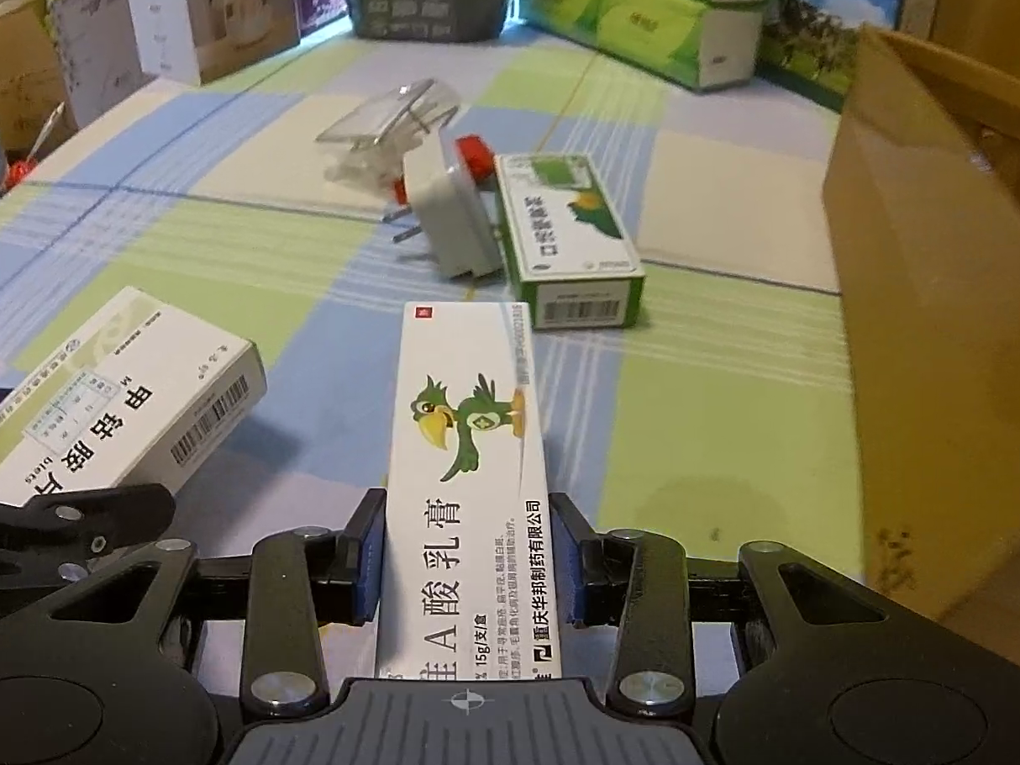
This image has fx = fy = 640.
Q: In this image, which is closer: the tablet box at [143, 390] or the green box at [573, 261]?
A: the tablet box
